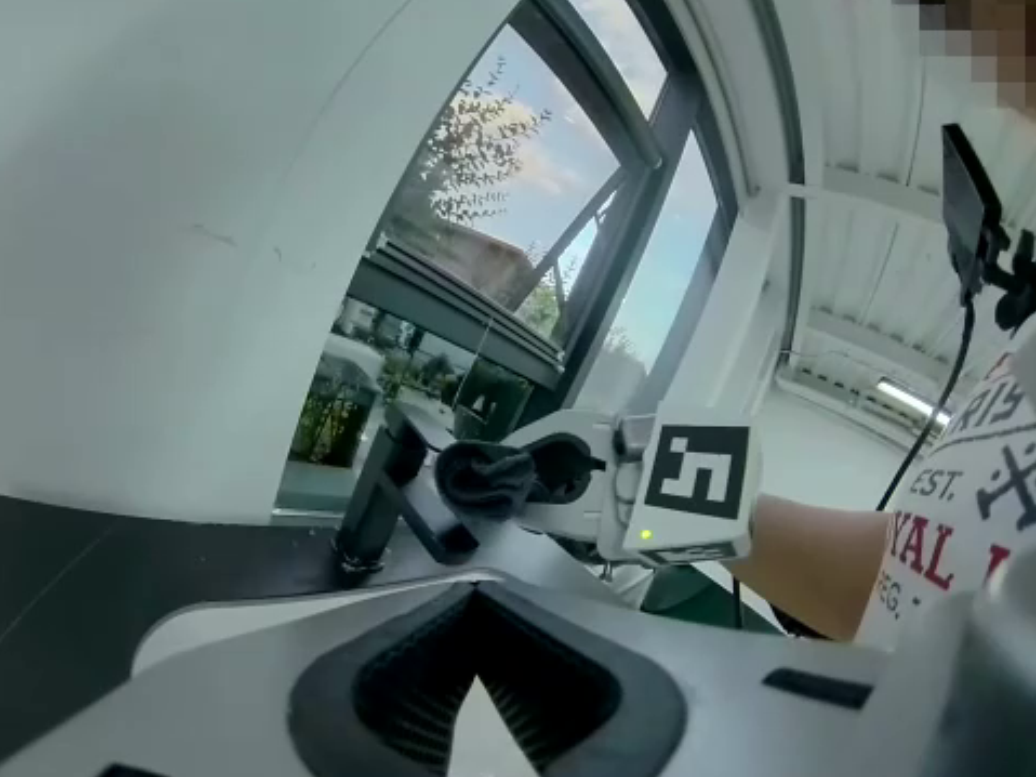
For my lab report, what is the width of the cloth located at [483, 479], in millimetres? 65 mm.
Can you measure the black faucet located at [392, 494] to the cloth located at [483, 479], in millimetres? 117 mm.
